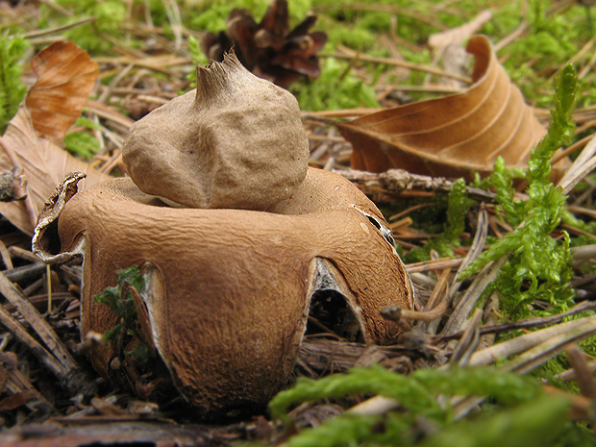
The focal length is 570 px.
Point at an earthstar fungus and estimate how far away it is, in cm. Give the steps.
Location: (226, 239)
Opposite edges: (76, 173), (396, 326)
Size in pixels = sqrt((396 - 76)^2 + (326 - 173)^2) = 355 px
True size: about 6.7 cm
Distance from the camera = focal length * true size / size in pixels = 570 * 6.7 / 355 = 10.8 cm
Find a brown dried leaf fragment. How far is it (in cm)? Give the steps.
Location: (452, 128)
Opposite edges: (354, 149), (531, 111)
Size in pixels = sqrt((531 - 354)^2 + (149 - 111)^2) = 181 px
True size: about 5.3 cm
Distance from the camera = focal length * true size / size in pixels = 570 * 5.3 / 181 = 16.7 cm
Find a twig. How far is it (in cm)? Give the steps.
Location: (410, 183)
Opposite edges: (334, 171), (495, 194)
Size in pixels = sqrt((495 - 334)^2 + (194 - 171)^2) = 163 px
True size: about 4.4 cm
Distance from the camera = focal length * true size / size in pixels = 570 * 4.4 / 163 = 15.4 cm
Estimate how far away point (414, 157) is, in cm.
16.6
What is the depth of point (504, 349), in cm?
10.4
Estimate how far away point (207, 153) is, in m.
0.115
